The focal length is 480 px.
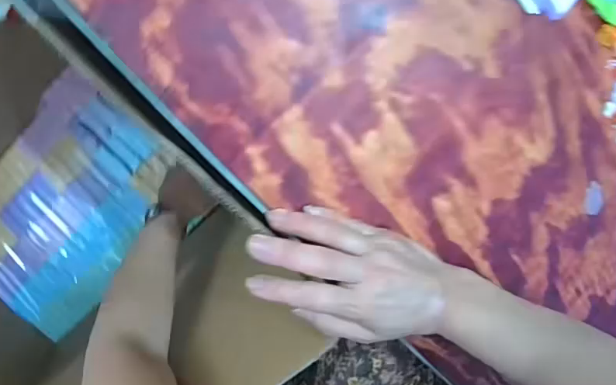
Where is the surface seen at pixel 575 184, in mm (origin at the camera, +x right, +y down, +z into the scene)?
(254, -3, 403)

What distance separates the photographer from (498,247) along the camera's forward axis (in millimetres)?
397

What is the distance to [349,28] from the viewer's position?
0.332 metres

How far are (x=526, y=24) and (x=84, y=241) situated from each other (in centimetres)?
79.0

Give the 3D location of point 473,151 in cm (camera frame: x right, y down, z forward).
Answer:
(13.5, -3.2, 37.1)

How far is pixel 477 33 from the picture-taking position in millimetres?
355

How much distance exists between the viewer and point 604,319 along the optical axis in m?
0.457

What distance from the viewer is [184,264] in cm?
61.0

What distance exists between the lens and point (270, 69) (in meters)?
0.328

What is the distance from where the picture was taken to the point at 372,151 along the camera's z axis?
35.2 cm

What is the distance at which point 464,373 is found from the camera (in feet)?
1.384

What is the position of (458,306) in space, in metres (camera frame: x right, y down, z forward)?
(0.112, 0.086, 0.336)

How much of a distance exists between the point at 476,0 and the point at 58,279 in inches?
32.55

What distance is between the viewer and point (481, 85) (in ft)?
1.188
